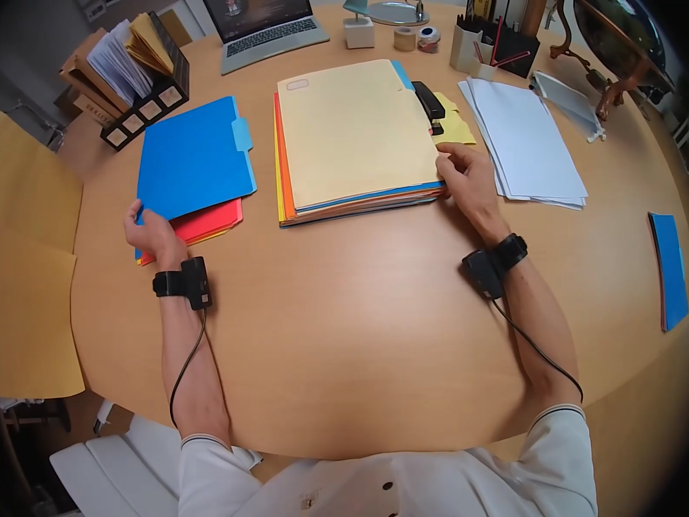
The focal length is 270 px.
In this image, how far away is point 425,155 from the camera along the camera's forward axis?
0.368 m

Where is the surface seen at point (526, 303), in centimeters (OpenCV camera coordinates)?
(23.6, 5.8, 28.0)

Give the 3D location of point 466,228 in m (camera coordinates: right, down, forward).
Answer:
(0.185, -0.045, 0.372)

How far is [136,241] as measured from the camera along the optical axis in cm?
31.2

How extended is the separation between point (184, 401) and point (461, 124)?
630 mm

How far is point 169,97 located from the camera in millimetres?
470

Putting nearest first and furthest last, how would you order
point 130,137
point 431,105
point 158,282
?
point 158,282, point 431,105, point 130,137

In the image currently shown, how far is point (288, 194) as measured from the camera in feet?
1.208

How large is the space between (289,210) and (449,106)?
370 millimetres

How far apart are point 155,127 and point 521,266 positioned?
730 mm

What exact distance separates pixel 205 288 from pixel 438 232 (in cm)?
34.1

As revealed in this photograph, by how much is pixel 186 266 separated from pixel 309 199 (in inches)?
7.74

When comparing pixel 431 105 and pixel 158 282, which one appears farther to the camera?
pixel 431 105

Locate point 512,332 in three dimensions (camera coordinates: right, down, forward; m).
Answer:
(0.243, 0.106, 0.315)

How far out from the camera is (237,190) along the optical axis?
0.404 m

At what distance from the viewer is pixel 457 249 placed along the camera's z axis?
36.3cm

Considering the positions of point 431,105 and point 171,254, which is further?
point 431,105

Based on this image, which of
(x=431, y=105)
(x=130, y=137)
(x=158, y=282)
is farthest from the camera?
(x=130, y=137)

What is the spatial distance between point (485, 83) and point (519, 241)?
1.238 feet

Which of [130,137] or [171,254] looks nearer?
[171,254]

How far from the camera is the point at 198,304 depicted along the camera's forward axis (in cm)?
32.1

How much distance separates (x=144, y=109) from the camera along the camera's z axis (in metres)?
0.457

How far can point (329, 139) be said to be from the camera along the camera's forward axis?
0.381 metres
